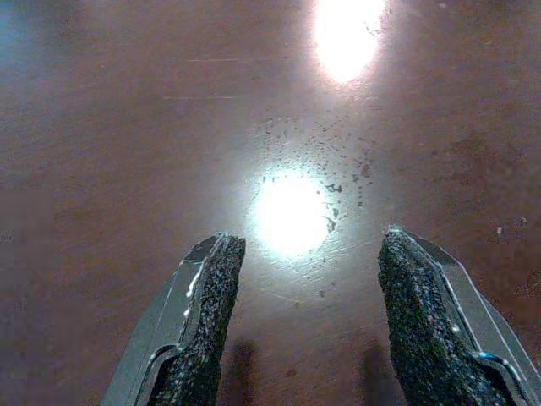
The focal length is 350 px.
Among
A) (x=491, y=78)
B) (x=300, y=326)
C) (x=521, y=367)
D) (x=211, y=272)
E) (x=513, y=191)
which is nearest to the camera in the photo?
(x=521, y=367)

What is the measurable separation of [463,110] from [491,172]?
0.045 meters

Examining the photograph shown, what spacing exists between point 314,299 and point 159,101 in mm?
152

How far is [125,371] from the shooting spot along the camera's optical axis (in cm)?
6.3

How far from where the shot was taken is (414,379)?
80 millimetres

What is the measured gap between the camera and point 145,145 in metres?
0.192

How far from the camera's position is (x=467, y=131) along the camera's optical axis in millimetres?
189

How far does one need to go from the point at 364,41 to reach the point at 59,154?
0.675 ft

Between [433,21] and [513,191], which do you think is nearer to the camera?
[513,191]

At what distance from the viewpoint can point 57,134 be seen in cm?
20.1

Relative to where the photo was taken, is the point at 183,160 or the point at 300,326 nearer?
the point at 300,326

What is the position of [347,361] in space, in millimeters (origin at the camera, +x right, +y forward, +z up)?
(27, 126, -58)

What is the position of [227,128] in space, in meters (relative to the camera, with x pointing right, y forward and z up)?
(-0.026, 0.197, 0.043)

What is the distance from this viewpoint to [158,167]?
183 mm

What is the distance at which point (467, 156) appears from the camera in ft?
0.590

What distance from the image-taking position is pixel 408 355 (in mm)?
83

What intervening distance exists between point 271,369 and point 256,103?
146 millimetres

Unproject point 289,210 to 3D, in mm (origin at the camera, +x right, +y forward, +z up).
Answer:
(8, 165, -4)

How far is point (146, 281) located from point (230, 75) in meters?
0.141

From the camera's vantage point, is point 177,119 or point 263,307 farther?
point 177,119

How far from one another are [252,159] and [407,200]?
0.081 metres

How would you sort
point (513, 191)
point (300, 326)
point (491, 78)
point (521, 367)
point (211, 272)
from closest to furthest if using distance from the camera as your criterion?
point (521, 367)
point (211, 272)
point (300, 326)
point (513, 191)
point (491, 78)

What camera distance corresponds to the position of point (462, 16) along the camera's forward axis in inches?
9.70
